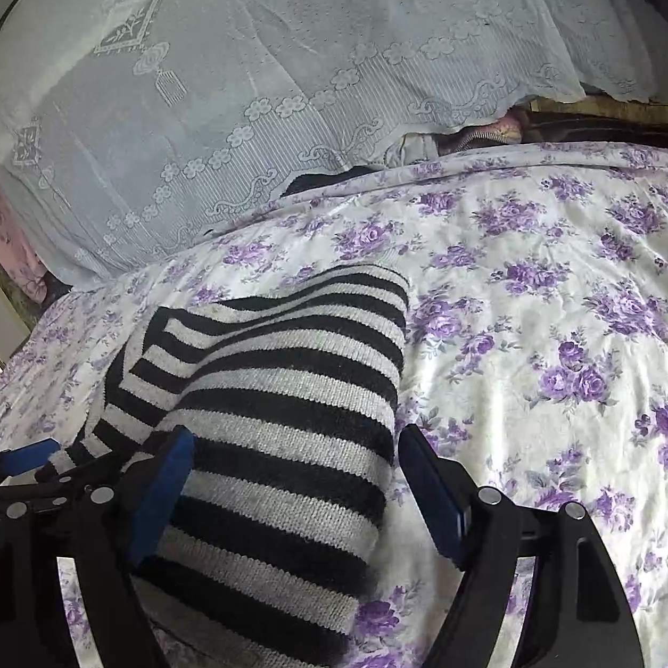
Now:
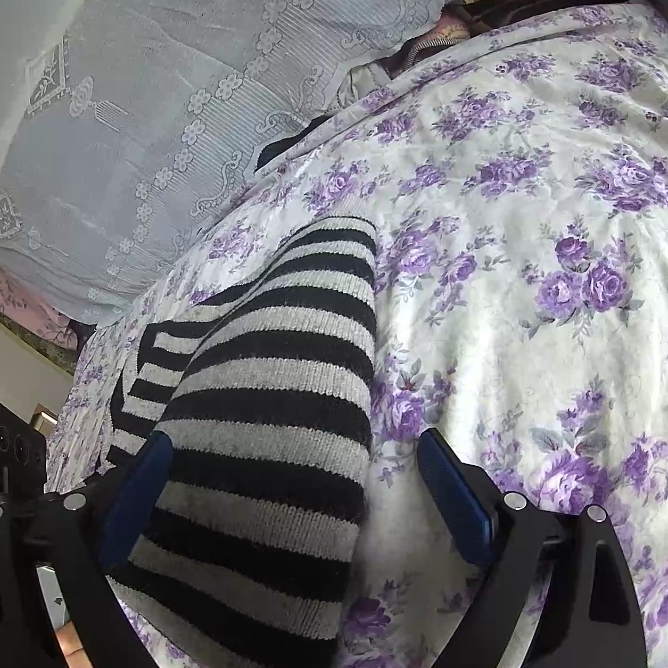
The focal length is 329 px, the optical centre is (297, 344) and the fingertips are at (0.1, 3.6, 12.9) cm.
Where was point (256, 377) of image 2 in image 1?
[308, 390]
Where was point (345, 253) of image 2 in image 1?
[388, 302]
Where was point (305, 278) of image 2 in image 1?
[354, 313]
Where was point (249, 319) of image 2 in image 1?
[300, 335]
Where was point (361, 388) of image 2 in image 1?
[392, 418]
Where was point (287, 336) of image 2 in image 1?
[339, 360]
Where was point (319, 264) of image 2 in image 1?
[366, 305]
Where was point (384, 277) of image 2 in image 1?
[409, 333]
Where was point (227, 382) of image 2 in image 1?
[275, 387]
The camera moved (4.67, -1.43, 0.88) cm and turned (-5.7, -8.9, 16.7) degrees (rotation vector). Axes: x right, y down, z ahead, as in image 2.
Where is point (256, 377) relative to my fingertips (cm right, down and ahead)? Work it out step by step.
In image 1: (308, 390)
Lens distortion: small
Corrected for the turn = (308, 390) rotated by (5.7, 8.9, -16.7) degrees = (367, 345)
Parallax in x = 367 − 256 = 111 px
Pixels from centre = 367 − 297 = 70 px
Depth = (focal length × move right − pixels from centre × move ahead) / parallax = (329 × 4.67 − 70 × 0.88) / 111 = (1536.43 − 61.6) / 111 = 1474.83 / 111 = 13.3 cm
Right of the camera = (x − centre x) × depth / focal length = (256 − 297) × 13.3 / 329 = -1.7 cm
Down from the camera = (y − centre y) × depth / focal length = (377 − 344) × 13.3 / 329 = 1.3 cm
Offset = (right, down, depth) − fingertips = (-1.7, 1.3, 13.3) − (0.1, 3.6, 12.9) = (-1.8, -2.3, 0.4) cm
Would closing now pinch that exact spot? no
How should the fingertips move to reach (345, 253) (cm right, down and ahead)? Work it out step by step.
In image 1: (388, 302)
Lens distortion: small
Corrected for the turn = (388, 302) rotated by (5.7, 8.9, -16.7) degrees = (425, 231)
Parallax in x = 425 − 345 = 80 px
Pixels from centre = 425 − 297 = 128 px
Depth = (focal length × move right − pixels from centre × move ahead) / parallax = (329 × 4.67 − 128 × 0.88) / 80 = (1536.43 − 112.64) / 80 = 1423.79 / 80 = 17.8 cm
Right of the camera ≈ 2.7 cm
Down from the camera ≈ -5.1 cm
Offset = (right, down, depth) − fingertips = (2.7, -5.1, 17.8) − (0.1, 3.6, 12.9) = (2.6, -8.7, 4.9) cm
Would closing now pinch that exact spot? no
